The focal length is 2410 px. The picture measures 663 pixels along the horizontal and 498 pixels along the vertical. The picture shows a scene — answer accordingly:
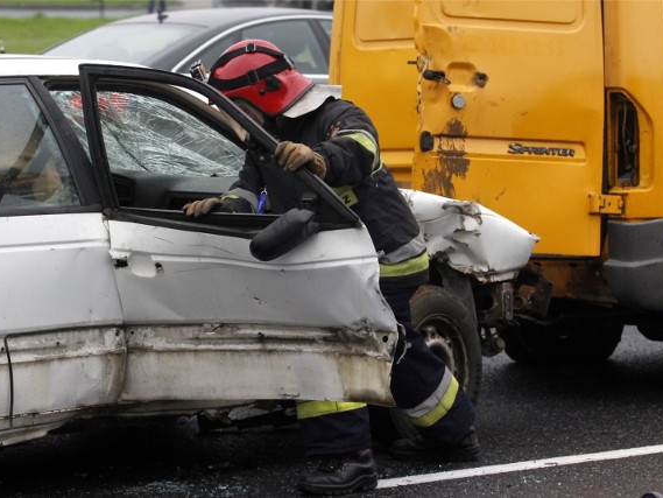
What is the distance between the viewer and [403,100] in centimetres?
1188

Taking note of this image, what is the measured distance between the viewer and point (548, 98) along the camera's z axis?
35.1 ft

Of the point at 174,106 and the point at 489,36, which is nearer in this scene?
the point at 174,106

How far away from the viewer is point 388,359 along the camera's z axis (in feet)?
26.9

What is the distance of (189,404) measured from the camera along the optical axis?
8288mm

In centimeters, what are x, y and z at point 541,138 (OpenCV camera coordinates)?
(93, -49, 1072)

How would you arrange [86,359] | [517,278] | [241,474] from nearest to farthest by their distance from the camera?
[86,359] → [241,474] → [517,278]

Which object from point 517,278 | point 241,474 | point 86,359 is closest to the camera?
point 86,359

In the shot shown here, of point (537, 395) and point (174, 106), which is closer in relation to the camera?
point (174, 106)

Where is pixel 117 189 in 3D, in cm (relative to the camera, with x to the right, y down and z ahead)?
(-75, -21, 843)

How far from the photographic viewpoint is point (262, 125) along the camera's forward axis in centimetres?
863

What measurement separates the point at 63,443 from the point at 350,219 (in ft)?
8.28

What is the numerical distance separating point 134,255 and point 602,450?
3001mm

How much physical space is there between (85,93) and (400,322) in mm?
1702

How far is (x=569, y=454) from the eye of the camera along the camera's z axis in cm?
1002

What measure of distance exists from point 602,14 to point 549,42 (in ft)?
0.92

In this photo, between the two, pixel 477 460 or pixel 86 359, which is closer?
pixel 86 359

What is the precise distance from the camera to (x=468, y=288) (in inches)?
408

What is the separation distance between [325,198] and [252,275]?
35 cm

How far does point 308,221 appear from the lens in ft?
24.9

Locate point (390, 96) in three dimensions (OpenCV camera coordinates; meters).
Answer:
(0.29, -0.75, 11.91)

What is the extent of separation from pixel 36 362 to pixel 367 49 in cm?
470

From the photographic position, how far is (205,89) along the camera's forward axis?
7886 mm
